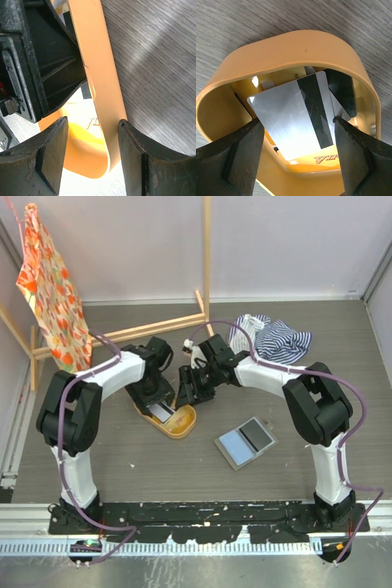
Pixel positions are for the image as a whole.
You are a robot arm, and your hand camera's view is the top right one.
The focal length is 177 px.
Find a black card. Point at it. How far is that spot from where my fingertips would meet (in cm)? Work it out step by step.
Where the fingertips would meet: at (298, 120), depth ~ 14.9 cm
Black card: at (340, 87), depth ~ 12.0 cm
Ahead = object depth - fingertip depth = 12.0 - 14.9 = -2.9 cm
Right of the fingertips ~ 2.9 cm
Down from the fingertips ~ -2.5 cm
Total distance = sqrt(ahead**2 + right**2 + down**2) = sqrt((-2.9)**2 + 2.9**2 + (-2.5)**2) = 4.8 cm
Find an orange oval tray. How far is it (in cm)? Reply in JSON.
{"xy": [291, 49], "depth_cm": 8.3}
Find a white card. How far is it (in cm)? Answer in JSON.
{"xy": [291, 114], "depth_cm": 13.0}
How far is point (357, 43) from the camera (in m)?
0.111
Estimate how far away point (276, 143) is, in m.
0.150
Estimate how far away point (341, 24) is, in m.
0.103
